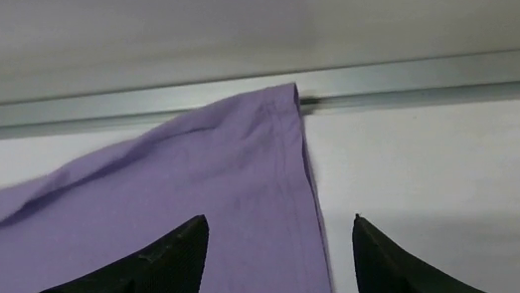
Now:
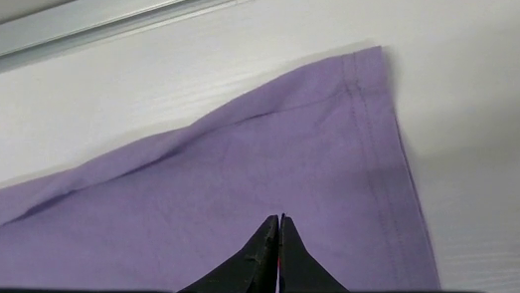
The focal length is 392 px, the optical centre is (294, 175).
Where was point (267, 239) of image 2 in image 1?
on the gripper
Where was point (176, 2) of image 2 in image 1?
[195, 109]
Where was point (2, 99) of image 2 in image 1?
[46, 156]
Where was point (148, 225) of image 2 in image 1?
hidden
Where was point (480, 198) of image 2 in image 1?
out of view
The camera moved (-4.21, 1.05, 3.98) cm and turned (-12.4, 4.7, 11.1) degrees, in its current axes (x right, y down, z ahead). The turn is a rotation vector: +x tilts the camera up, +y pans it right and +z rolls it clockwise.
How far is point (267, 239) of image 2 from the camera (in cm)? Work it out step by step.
Same point in image 1: it moves with the camera, so can't triangulate
Depth ≈ 11.8 cm
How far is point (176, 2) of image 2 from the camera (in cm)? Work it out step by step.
Same point in image 1: (195, 109)
Lens distortion: small
Corrected for the turn = (195, 109) rotated by (12.4, -4.7, -11.1) degrees = (133, 40)
Parallax in x = 133 − 176 = -43 px
Pixels from centre = 133 − 294 = -161 px
Depth = (focal length × move right − pixels from centre × move ahead) ÷ parallax = (392 × (-4.21) − (-161) × 3.98) ÷ (-43) = (-1650.32 − (-640.78)) ÷ (-43) = -1009.54 ÷ (-43) = 23.5 cm
